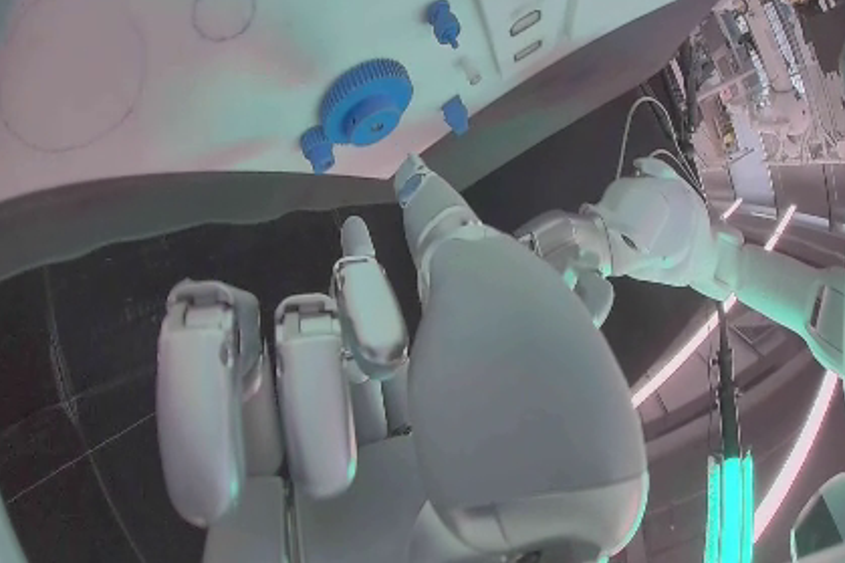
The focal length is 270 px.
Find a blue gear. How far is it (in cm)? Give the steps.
Position in the image: (372, 99)
Edges: (329, 140), (402, 67)
Span in the image = √((402 − 329)² + (140 − 67)²) = 103 px
Actual span ≈ 5.8 cm
Distance from the camera = focal length × actual span / span in the image = 270 × 5.8 / 103 = 15.2 cm
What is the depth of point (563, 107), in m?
0.43
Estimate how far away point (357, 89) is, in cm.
13.6
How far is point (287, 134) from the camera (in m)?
0.15
